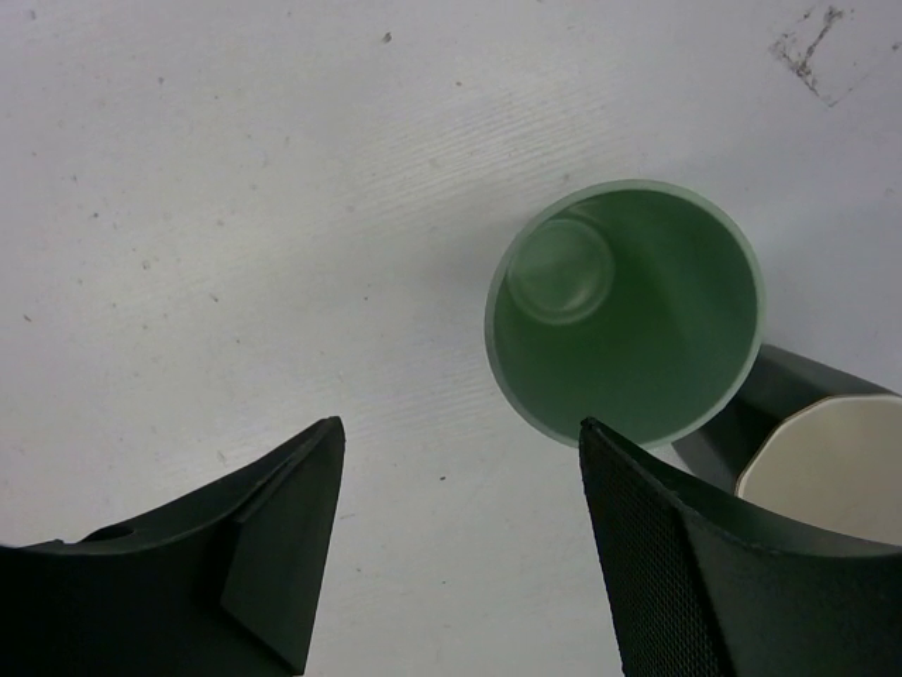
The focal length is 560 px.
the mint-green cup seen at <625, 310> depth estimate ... 27 centimetres
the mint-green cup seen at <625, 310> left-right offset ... right 8 centimetres
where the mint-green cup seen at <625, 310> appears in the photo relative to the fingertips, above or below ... above
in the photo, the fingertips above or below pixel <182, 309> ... below
